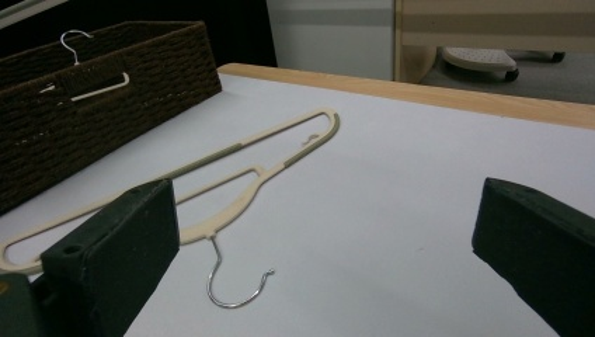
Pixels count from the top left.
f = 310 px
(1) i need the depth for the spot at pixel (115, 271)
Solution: 6.4 centimetres or so.
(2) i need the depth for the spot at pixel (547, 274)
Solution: 6.4 centimetres or so.
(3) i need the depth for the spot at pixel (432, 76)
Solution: 180.0 centimetres or so.
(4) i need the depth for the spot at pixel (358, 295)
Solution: 21.4 centimetres or so.
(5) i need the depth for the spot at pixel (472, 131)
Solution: 33.7 centimetres or so.
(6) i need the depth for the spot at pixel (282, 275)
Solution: 23.6 centimetres or so.
